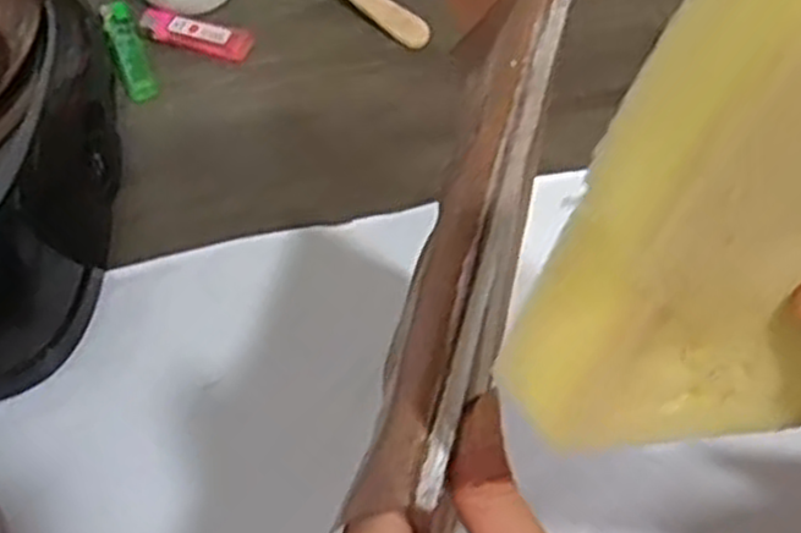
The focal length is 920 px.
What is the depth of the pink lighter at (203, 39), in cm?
61.3
